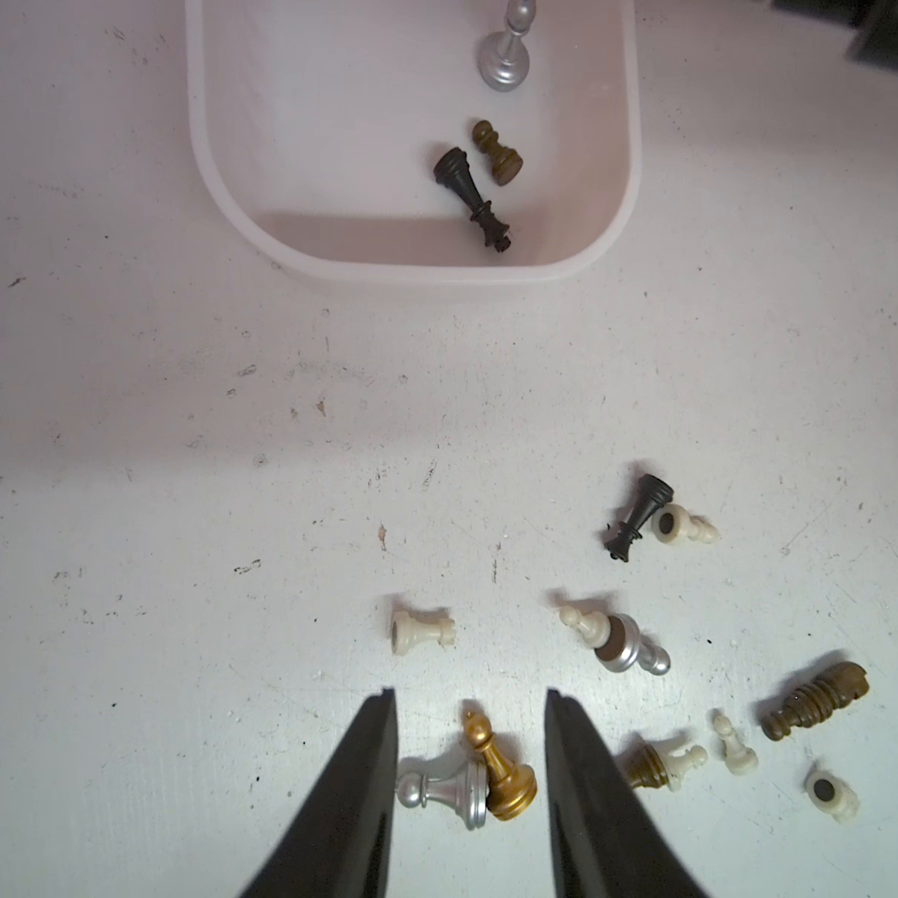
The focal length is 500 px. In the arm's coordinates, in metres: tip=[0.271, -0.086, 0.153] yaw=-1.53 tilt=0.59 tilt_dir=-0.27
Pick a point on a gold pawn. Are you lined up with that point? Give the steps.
Gold pawn: pixel (506, 160)
Where the gripper would land: (406, 586)
Gap right in the picture ≈ 0.047 m
Gap up in the picture ≈ 0.189 m
Picture right, in the arm's axes = (cos(yaw), sin(yaw)) = (cos(-1.53), sin(-1.53)) = (0.041, -0.999)
Picture up, in the arm's axes = (-sin(yaw), cos(yaw)) = (0.999, 0.041)
Move = gap right × picture right + gap up × picture up = 0.047 × (0.041, -0.999) + 0.189 × (0.999, 0.041) = (0.191, -0.039) m
New position = tip + move = (0.271, -0.086) + (0.191, -0.039) = (0.462, -0.125) m
Distance to move = √(0.191² + (-0.039)²) = 0.195 m
Lined up (within 0.02 m)? 0.195 ≥ 0.02, so no
